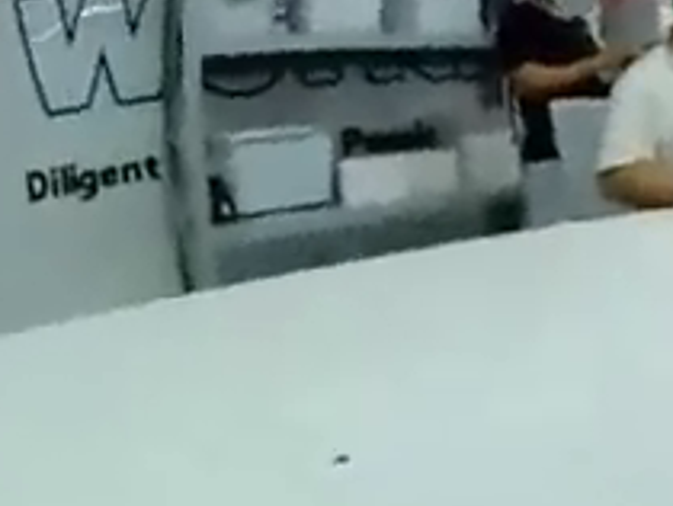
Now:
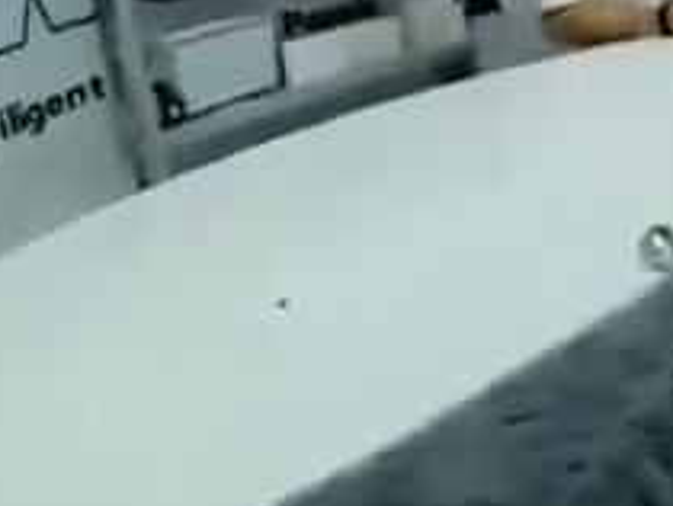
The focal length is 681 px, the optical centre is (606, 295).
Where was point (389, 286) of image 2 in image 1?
[454, 460]
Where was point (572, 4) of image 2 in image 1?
[630, 165]
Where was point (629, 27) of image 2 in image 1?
out of view
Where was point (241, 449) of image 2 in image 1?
out of view
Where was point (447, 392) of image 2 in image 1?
out of view
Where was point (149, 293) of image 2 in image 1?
[201, 413]
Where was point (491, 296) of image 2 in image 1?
[559, 487]
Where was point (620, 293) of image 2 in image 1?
out of view
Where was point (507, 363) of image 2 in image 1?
out of view
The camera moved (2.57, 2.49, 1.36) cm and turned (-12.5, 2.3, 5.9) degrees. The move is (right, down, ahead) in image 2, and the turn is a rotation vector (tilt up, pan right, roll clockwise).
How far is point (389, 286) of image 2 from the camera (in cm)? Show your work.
Match in image 1: (454, 460)
Lens distortion: too large to triangulate
Depth ≈ 36.4 cm
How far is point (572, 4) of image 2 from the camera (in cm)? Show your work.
Match in image 1: (630, 165)
Lens distortion: too large to triangulate
Depth ≈ 141.0 cm
